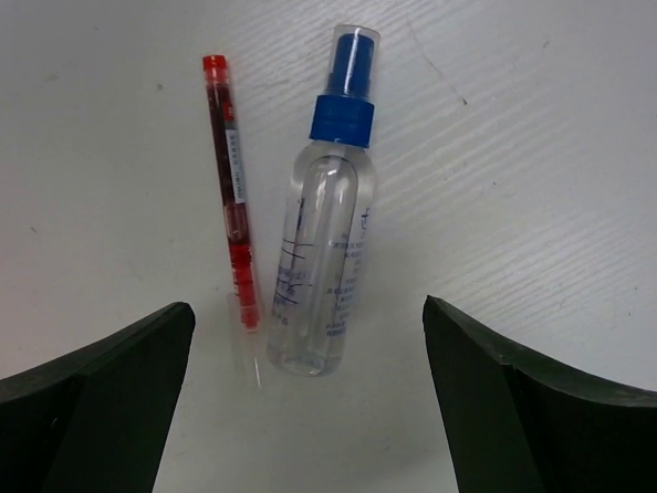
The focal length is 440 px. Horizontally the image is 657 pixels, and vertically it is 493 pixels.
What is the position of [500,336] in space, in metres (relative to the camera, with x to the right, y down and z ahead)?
(0.042, 0.022, 0.106)

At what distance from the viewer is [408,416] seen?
0.674ft

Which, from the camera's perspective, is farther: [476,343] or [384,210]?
[384,210]

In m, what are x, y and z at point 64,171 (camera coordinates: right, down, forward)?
(-0.114, -0.032, 0.187)

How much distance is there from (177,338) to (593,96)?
18.0 cm

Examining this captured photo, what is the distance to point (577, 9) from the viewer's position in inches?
6.60

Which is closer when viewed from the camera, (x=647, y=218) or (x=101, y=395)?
(x=101, y=395)

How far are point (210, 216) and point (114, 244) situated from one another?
4.6 centimetres

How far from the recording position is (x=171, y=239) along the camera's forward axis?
0.192m

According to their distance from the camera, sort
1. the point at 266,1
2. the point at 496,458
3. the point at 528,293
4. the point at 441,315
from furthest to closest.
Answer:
the point at 528,293
the point at 266,1
the point at 441,315
the point at 496,458

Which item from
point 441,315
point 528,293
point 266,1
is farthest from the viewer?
point 528,293

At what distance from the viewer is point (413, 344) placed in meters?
0.198

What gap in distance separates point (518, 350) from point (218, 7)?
163 millimetres

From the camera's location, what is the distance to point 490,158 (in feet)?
0.590

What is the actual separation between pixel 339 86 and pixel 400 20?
4.1 centimetres

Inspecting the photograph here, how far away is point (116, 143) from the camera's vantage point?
7.22 inches

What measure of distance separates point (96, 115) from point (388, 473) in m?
0.212

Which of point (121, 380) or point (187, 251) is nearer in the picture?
point (121, 380)

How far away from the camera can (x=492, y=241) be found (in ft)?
0.613

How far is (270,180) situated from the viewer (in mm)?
185

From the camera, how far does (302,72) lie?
17.5 cm

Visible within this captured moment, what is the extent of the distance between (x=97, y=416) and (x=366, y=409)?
14.2 cm

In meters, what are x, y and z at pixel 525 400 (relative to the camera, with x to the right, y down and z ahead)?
(0.034, 0.026, 0.074)
